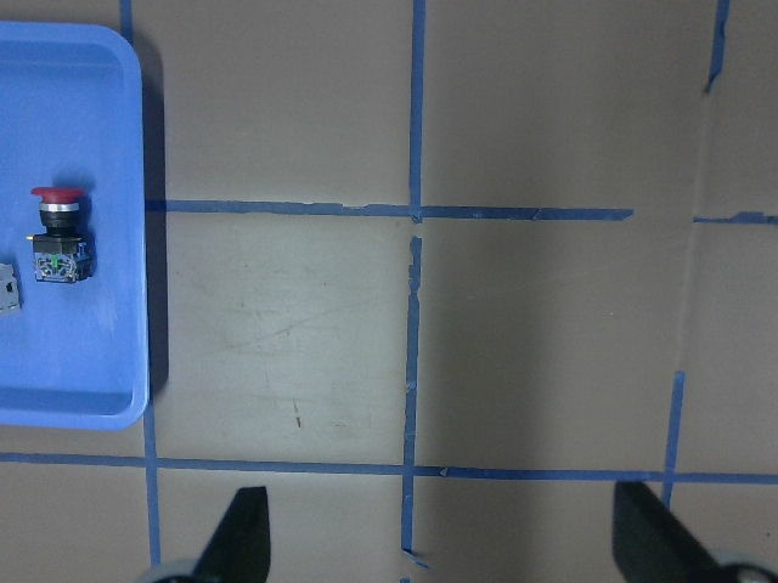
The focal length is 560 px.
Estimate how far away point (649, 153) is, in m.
0.470
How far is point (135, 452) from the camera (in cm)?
52.5
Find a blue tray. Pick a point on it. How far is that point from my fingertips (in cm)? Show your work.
Where the fingertips would meet: at (435, 495), depth ~ 16.0 cm
Blue tray: at (74, 346), depth ~ 50.8 cm
Ahead = object depth - fingertip depth = 50.8 - 16.0 = 34.8 cm
Right of the fingertips ~ -30.1 cm
Down from the fingertips ~ -0.7 cm
Straight-line distance = sqrt(ahead**2 + right**2 + down**2) = sqrt(34.8**2 + (-30.1)**2 + (-0.7)**2) = 46.0 cm
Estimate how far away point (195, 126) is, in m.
0.474
